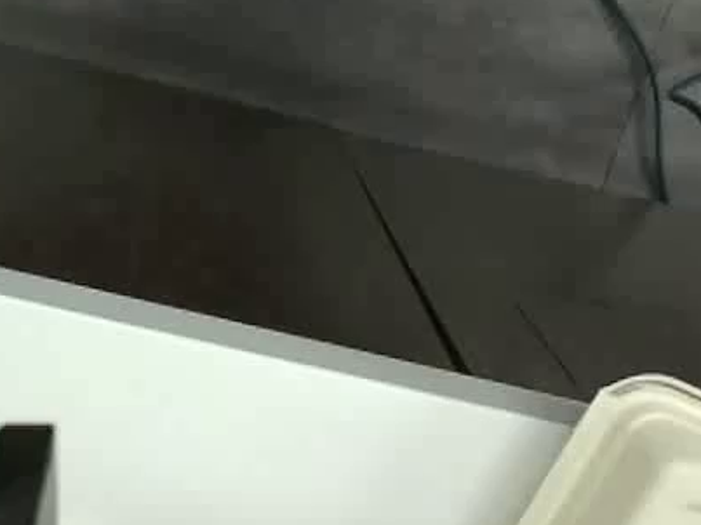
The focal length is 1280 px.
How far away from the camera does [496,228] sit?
1109 mm

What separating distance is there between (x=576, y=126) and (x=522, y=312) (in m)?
0.66

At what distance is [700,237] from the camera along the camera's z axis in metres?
1.34

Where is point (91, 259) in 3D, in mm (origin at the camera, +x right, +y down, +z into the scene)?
(-144, -2, 696)

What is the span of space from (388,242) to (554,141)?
57.2cm

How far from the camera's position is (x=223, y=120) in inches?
49.28

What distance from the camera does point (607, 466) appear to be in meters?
0.57

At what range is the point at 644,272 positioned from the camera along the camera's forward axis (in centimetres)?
109.3

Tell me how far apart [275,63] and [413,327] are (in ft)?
2.37

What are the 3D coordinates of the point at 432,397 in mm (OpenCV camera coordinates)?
(37, 64, 610)

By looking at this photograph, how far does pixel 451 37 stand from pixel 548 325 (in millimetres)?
646

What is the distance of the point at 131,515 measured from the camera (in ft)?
2.00

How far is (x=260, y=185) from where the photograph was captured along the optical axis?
1.01m

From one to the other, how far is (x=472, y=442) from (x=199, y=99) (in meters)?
0.79

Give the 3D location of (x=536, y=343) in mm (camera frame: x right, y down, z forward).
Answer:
(108, 49, 785)

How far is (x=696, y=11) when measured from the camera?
4.756 ft

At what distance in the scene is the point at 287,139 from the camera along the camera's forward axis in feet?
4.08

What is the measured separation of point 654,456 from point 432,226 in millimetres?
492
